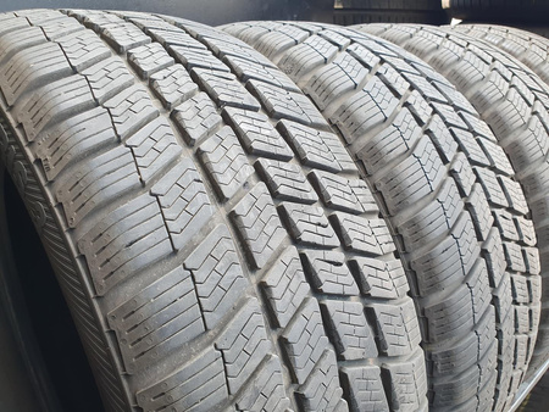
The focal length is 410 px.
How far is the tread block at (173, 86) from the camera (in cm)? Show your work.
Endpoints: (162, 69), (184, 101)
Real span ~ 2.3 cm
Span in pixels = sqrt((184 - 162)**2 + (101 - 69)**2) = 39 px
Distance = focal length * real span / span in pixels = 410 * 2.3 / 39 = 24.2 cm
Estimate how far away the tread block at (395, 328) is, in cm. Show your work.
Endpoints: (390, 304), (402, 355)
Real span ~ 3.4 cm
Span in pixels = sqrt((402 - 390)**2 + (355 - 304)**2) = 52 px
Distance = focal length * real span / span in pixels = 410 * 3.4 / 52 = 26.8 cm
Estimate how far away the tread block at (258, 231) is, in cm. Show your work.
Endpoints: (260, 182), (254, 269)
Real span ~ 4.7 cm
Span in pixels = sqrt((260 - 254)**2 + (269 - 182)**2) = 87 px
Distance = focal length * real span / span in pixels = 410 * 4.7 / 87 = 22.1 cm
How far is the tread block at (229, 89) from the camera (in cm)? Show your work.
Endpoints: (191, 69), (259, 109)
Real span ~ 5.0 cm
Span in pixels = sqrt((259 - 191)**2 + (109 - 69)**2) = 79 px
Distance = focal length * real span / span in pixels = 410 * 5.0 / 79 = 25.9 cm
